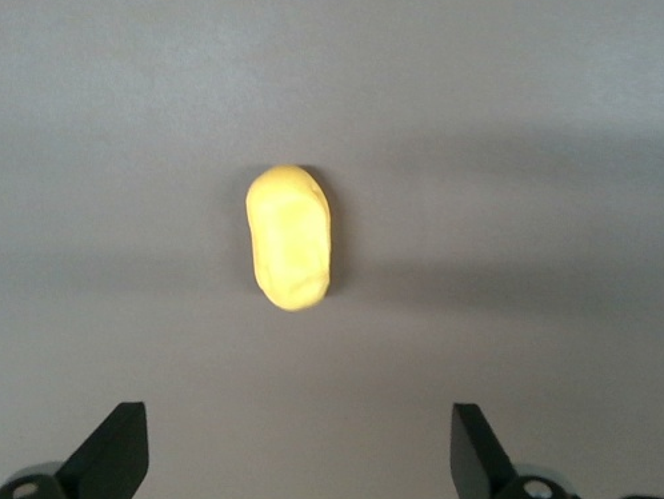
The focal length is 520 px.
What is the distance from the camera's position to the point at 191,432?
0.415 meters

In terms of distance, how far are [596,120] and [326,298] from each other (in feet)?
0.709

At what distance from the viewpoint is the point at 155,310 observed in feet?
1.284

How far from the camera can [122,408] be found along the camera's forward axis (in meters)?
0.143

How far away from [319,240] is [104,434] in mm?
201

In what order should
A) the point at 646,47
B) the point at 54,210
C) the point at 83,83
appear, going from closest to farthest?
the point at 646,47 → the point at 83,83 → the point at 54,210

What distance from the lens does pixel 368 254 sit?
36.5 centimetres

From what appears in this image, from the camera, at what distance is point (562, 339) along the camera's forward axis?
1.205 ft

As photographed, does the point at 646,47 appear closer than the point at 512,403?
Yes

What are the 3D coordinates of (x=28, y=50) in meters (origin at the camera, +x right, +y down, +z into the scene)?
(-0.210, -0.138, 0.352)

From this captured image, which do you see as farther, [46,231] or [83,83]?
[46,231]

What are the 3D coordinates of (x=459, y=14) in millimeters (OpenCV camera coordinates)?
(80, -148, 321)

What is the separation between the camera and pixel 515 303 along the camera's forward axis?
1.194ft

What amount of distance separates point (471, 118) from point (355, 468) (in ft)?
0.914

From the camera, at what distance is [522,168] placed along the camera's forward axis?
34.1 centimetres

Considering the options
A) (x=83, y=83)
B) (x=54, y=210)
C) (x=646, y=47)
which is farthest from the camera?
(x=54, y=210)

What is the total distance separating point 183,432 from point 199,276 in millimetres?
133

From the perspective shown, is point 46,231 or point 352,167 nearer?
point 352,167

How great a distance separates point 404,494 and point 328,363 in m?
0.126

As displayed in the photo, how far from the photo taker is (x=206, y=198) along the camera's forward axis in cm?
36.6

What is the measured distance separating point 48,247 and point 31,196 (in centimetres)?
3.9

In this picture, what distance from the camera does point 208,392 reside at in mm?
404

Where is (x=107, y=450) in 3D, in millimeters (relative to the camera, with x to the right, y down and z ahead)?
(-54, 49, 125)
